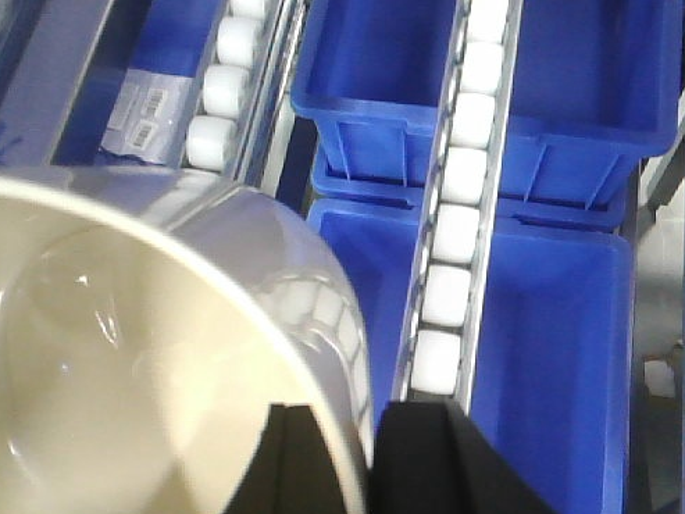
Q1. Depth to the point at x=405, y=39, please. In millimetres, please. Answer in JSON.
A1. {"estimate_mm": 855}

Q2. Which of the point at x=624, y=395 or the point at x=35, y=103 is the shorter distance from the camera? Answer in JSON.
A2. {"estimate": "point at x=35, y=103"}

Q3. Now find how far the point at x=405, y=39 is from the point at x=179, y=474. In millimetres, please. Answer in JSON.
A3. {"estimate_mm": 764}

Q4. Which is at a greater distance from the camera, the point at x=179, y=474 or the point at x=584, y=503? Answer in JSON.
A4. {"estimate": "point at x=584, y=503"}

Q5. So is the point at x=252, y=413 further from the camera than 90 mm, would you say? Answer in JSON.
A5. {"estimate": true}

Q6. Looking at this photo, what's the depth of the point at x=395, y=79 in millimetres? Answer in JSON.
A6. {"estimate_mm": 828}

